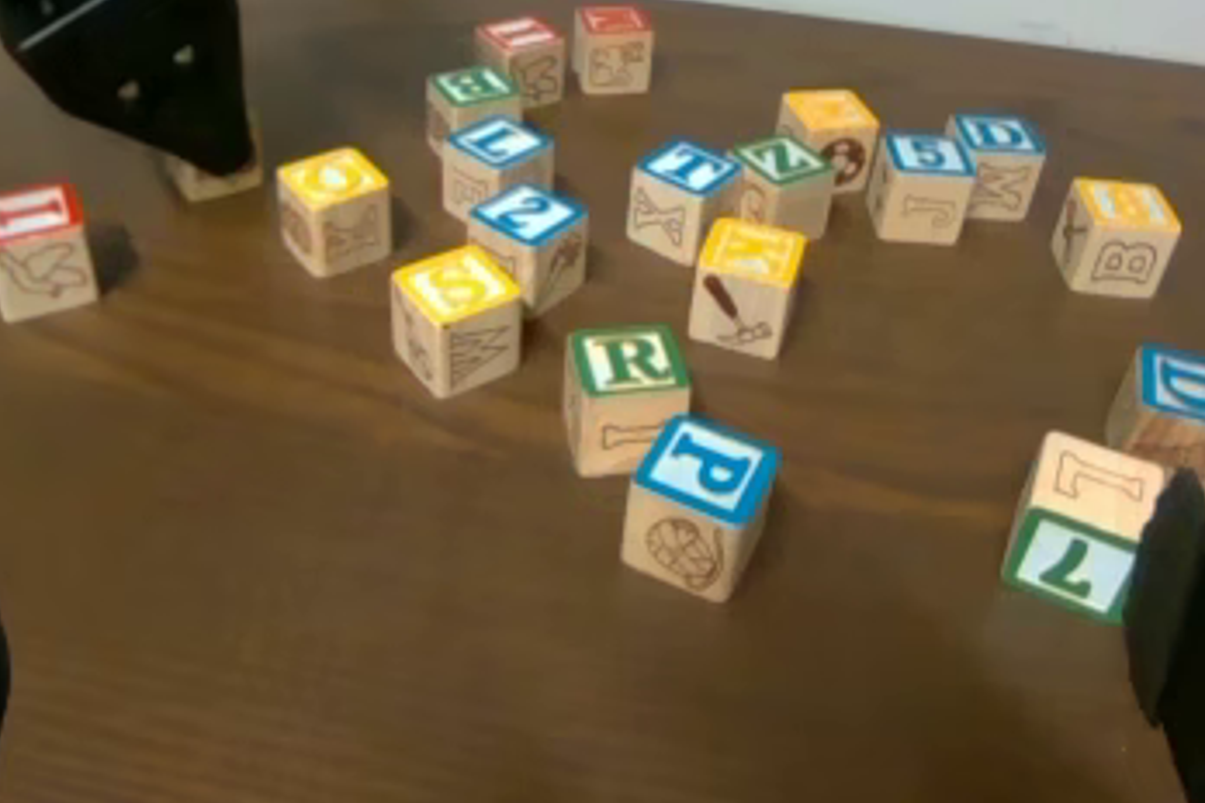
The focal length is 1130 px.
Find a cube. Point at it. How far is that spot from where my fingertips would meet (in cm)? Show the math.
Where the fingertips would meet: at (553, 659), depth: about 9.5 cm
Cube: at (694, 517), depth: about 27.2 cm
Forward = object depth - fingertip depth = 27.2 - 9.5 = 17.7 cm
Right of the fingertips: about 3.4 cm
Down from the fingertips: about 3.1 cm
Straight-line distance = sqrt(forward^2 + right^2 + down^2) = sqrt(17.7^2 + 3.4^2 + 3.1^2) = 18.3 cm
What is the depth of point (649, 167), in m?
0.398
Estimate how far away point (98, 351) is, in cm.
35.2
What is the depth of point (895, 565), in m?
0.298
